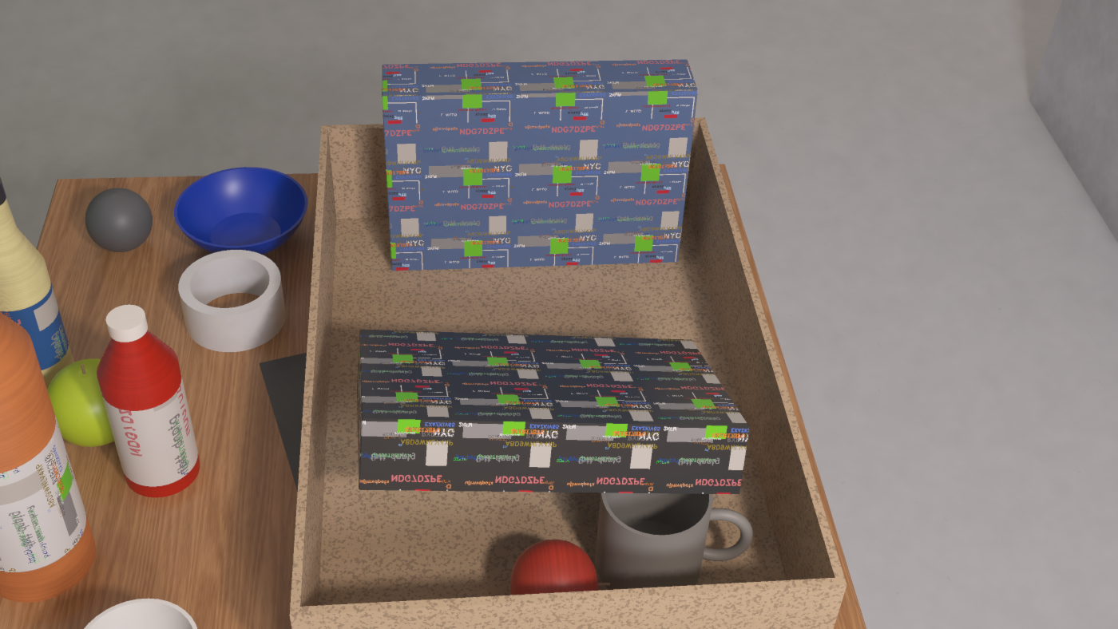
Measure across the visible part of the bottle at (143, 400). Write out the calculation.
Real size ≈ 6.3 cm
Opposite edges: (106, 410), (183, 391)
Size in pixels = √((183 − 106)² + (410 − 391)²) = 79 px
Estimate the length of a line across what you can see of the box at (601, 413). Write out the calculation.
Real size ≈ 29.4 cm
Opposite edges: (357, 409), (742, 416)
Size in pixels = √((742 − 357)² + (416 − 409)²) = 385 px
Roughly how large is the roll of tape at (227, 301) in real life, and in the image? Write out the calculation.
Real size ≈ 9.5 cm
Opposite edges: (182, 308), (282, 293)
Size in pixels = √((282 − 182)² + (308 − 293)²) = 101 px
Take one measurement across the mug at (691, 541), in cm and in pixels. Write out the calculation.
Real size ≈ 12.6 cm
Opposite edges: (597, 541), (751, 542)
Size in pixels = √((751 − 597)² + (542 − 541)²) = 154 px
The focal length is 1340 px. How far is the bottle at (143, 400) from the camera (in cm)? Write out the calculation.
Depth = focal length × real size / size in pixels = 1340 × 6.3 / 79 = 106.9 cm
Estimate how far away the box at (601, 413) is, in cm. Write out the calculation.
Depth = focal length × real size / size in pixels = 1340 × 29.4 / 385 = 102.3 cm
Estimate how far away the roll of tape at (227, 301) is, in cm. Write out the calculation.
Depth = focal length × real size / size in pixels = 1340 × 9.5 / 101 = 126.0 cm
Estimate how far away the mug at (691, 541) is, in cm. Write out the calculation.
Depth = focal length × real size / size in pixels = 1340 × 12.6 / 154 = 109.6 cm
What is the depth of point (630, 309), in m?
1.361
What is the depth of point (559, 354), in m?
1.129
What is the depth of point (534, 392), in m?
1.046
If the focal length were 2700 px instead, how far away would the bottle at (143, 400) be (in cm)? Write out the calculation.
Depth = focal length × real size / size in pixels = 2700 × 6.3 / 79 = 215.3 cm
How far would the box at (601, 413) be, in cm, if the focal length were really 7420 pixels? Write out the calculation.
Depth = focal length × real size / size in pixels = 7420 × 29.4 / 385 = 566.6 cm
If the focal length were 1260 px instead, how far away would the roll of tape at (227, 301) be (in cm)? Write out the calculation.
Depth = focal length × real size / size in pixels = 1260 × 9.5 / 101 = 118.5 cm
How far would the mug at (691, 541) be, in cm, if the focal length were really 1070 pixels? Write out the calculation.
Depth = focal length × real size / size in pixels = 1070 × 12.6 / 154 = 87.5 cm
